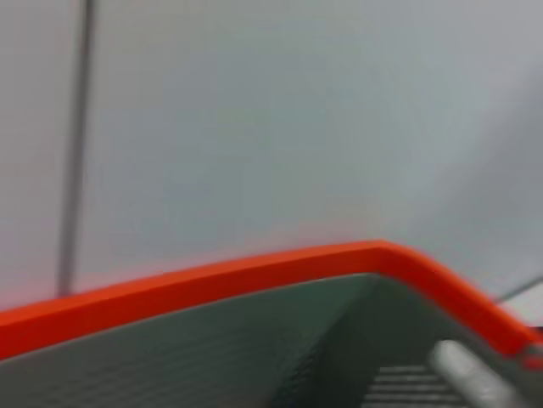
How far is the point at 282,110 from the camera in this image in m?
0.28

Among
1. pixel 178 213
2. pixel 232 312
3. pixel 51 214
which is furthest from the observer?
pixel 232 312

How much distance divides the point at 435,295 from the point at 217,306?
15.7 centimetres

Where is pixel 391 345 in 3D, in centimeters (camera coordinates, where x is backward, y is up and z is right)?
(-39.7, -10.6, 9.6)

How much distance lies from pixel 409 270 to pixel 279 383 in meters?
0.13

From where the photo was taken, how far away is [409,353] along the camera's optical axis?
390mm

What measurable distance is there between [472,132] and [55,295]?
0.32 m

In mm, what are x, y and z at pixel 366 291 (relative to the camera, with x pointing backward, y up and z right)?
(-384, -63, 75)

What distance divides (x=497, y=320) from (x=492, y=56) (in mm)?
179

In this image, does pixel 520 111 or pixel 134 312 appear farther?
pixel 520 111

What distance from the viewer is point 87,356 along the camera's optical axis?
0.28m

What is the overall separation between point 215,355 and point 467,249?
11.88 inches

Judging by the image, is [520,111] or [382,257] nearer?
[382,257]

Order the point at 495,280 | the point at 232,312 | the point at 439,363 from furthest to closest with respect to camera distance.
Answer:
1. the point at 495,280
2. the point at 439,363
3. the point at 232,312

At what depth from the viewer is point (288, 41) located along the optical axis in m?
0.25

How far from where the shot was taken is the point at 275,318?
1.141 ft

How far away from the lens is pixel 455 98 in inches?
14.26

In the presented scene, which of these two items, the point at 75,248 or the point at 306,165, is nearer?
the point at 75,248

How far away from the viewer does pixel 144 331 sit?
293mm

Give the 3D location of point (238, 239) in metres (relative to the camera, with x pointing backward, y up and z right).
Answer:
(-0.310, -0.019, -0.016)

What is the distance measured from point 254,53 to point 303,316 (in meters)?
0.19

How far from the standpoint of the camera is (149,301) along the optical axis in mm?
288

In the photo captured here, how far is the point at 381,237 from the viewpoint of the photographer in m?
0.40
